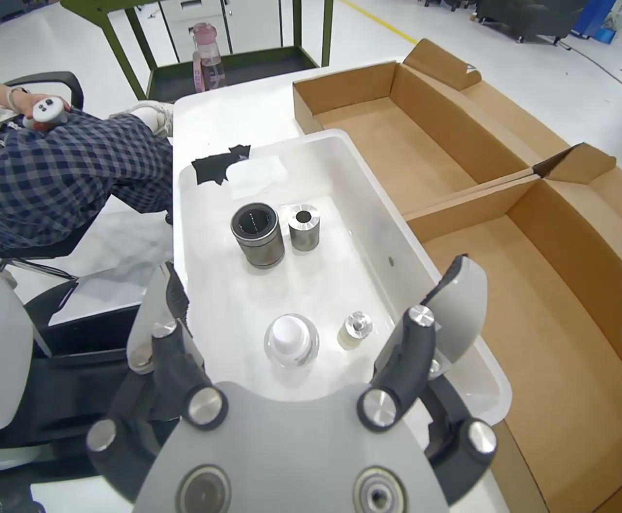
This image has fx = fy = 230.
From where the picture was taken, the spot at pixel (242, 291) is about 286 millimeters away.
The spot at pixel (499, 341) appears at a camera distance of 236 millimeters.
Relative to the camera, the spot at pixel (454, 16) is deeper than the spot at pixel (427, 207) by 2505 millimeters.
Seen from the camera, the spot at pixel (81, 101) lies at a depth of 649 millimeters.
